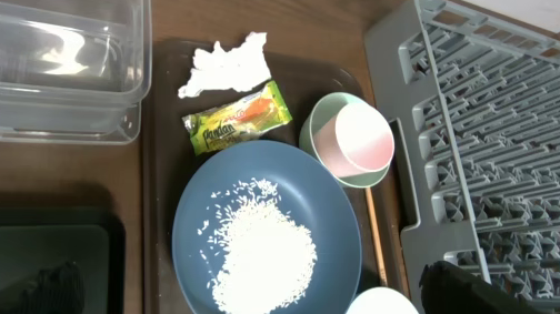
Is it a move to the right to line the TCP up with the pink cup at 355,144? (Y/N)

Y.

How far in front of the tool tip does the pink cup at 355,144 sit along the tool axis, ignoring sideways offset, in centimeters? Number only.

27.8

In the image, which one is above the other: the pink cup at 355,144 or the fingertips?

The pink cup at 355,144.

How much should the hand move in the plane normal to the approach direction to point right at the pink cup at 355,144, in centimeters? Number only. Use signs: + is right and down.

10.8, 8.9

